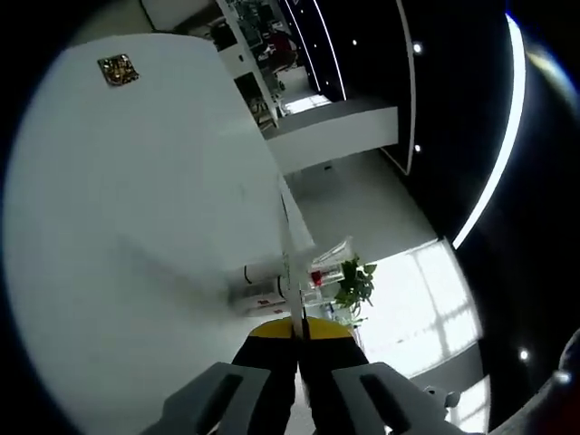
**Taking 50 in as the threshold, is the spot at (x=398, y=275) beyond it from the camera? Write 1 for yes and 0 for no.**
1

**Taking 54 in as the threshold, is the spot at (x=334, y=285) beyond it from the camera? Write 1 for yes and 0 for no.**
0

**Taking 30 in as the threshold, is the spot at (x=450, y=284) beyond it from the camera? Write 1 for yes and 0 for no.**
1

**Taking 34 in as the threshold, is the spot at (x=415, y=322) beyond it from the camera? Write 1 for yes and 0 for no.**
1

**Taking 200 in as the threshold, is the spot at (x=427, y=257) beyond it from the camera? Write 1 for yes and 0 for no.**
0

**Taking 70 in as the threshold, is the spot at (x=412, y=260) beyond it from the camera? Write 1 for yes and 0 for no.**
1

